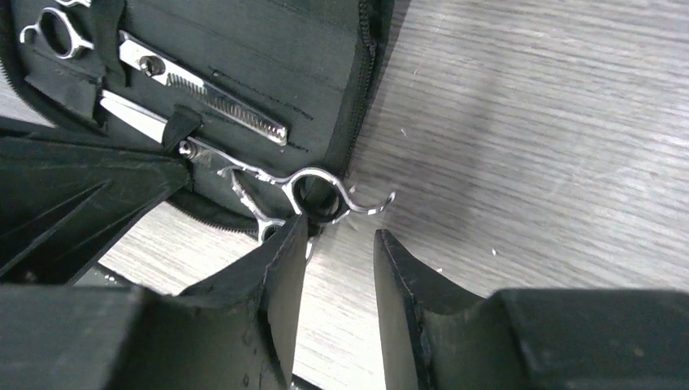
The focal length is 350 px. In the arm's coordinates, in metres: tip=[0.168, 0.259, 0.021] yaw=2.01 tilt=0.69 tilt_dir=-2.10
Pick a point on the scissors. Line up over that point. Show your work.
Scissors: at (44, 28)
Going straight down, the gripper lands at: (348, 228)
Offset right in the picture ≈ -0.162 m
Offset up in the picture ≈ 0.087 m
Picture right, in the arm's axes = (cos(yaw), sin(yaw)) = (cos(2.01), sin(2.01)) = (-0.425, 0.905)
Picture up, in the arm's axes = (-sin(yaw), cos(yaw)) = (-0.905, -0.425)
Move = offset right × picture right + offset up × picture up = -0.162 × (-0.425, 0.905) + 0.087 × (-0.905, -0.425) = (-0.010, -0.184) m
Goal = tip + move = (0.168, 0.259) + (-0.010, -0.184) = (0.158, 0.075) m
Distance to move = √((-0.010)² + (-0.184)²) = 0.184 m
Lined up before moving (within 0.02 m)? 0.184 ≥ 0.02, so no
